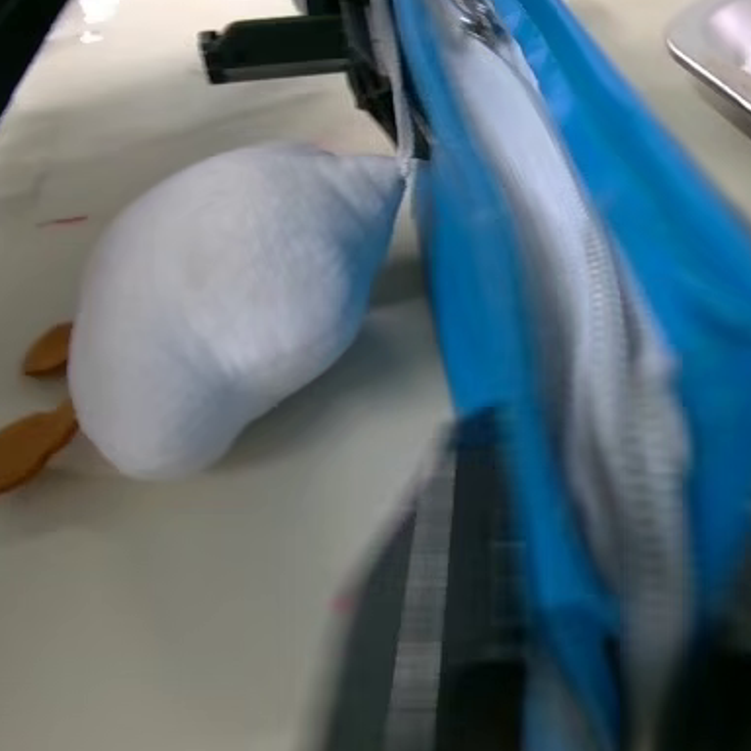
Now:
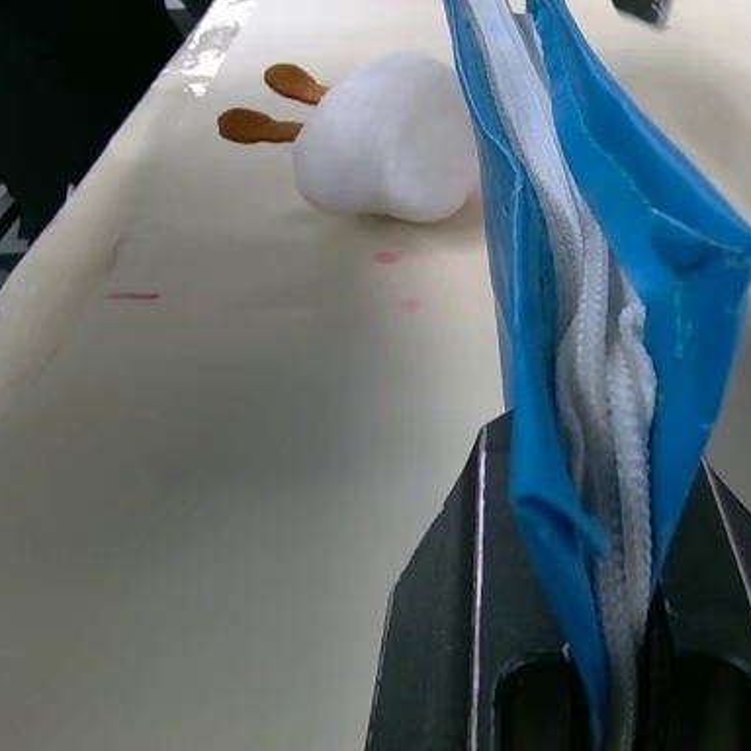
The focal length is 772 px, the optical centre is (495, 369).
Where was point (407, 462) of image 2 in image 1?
hidden
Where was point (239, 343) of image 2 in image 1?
hidden
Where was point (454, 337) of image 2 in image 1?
hidden
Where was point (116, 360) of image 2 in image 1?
[53, 276]
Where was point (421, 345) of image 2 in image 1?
hidden
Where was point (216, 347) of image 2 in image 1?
hidden
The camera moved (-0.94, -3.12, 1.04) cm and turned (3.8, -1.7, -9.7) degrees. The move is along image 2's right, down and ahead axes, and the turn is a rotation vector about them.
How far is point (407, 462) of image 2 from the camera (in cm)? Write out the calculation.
Same point in image 1: hidden, so can't triangulate
Depth ≈ 18.2 cm
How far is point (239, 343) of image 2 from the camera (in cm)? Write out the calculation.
Same point in image 1: hidden, so can't triangulate
Depth ≈ 22.4 cm
